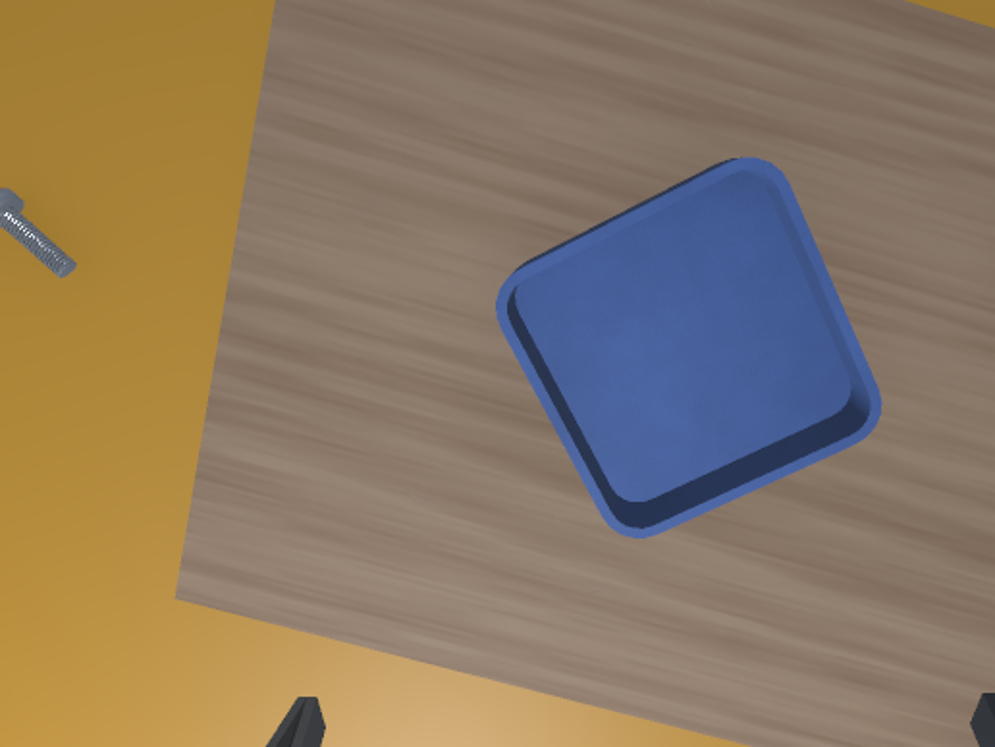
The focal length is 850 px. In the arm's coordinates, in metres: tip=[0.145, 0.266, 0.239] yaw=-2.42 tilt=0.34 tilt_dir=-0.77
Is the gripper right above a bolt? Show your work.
Bolt: at (24, 230)
Where the gripper would land: (628, 405)
Gap right in the image ≈ -0.212 m
Gap up in the image ≈ 0.064 m
Image right, in the arm's axes = (cos(yaw), sin(yaw)) = (cos(-2.42), sin(-2.42)) = (-0.751, -0.661)
Image up, in the arm's axes = (-sin(yaw), cos(yaw)) = (0.661, -0.751)
Move = gap right · image right + gap up · image up = -0.212 · (-0.751, -0.661) + 0.064 · (0.661, -0.751) = (0.202, 0.092) m
Target = tip + move = (0.145, 0.266) + (0.202, 0.092) = (0.347, 0.358) m
Distance to move = √(0.202² + 0.092²) = 0.222 m
Lined up (within 0.02 m)? 0.222 ≥ 0.02, so no
